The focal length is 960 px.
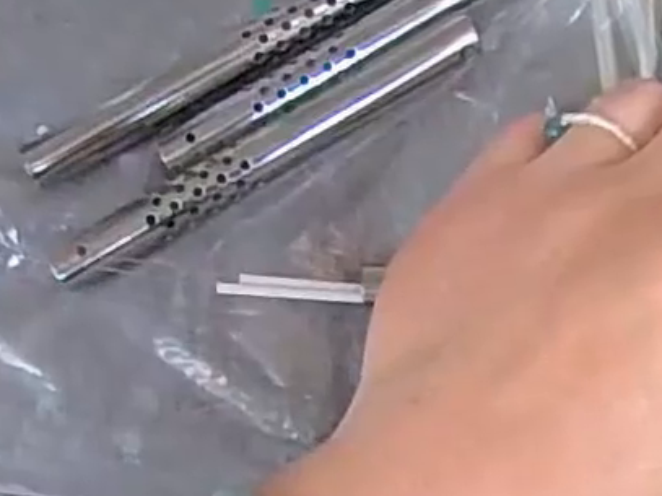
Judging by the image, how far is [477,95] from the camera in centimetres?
22.5

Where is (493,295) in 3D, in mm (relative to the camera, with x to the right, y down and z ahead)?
(29, 9, 174)

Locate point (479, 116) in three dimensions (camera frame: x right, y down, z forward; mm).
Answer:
(35, -31, 224)

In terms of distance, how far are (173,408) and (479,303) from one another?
79 millimetres

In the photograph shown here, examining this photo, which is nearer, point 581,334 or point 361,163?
point 581,334

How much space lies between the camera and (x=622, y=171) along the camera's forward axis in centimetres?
18.2

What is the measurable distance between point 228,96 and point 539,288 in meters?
0.096

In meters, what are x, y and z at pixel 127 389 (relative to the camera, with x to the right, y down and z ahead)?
(-0.045, 0.031, 0.216)

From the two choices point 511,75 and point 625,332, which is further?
point 511,75

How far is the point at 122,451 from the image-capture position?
0.707 ft

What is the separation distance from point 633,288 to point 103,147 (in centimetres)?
13.0

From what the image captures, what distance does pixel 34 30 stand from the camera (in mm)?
243

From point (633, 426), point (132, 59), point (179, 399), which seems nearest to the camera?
point (633, 426)

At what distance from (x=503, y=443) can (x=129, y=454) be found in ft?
0.304

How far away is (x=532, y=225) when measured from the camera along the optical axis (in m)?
0.181

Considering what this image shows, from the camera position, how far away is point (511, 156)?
0.657 ft

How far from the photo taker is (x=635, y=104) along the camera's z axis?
0.191m

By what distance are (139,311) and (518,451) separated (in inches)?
3.77

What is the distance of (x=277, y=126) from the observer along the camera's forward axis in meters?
0.221

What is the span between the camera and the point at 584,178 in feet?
0.606

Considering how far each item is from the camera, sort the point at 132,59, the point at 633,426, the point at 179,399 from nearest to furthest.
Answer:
the point at 633,426 < the point at 179,399 < the point at 132,59

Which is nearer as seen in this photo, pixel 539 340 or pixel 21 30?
pixel 539 340

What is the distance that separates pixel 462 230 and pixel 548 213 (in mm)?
18
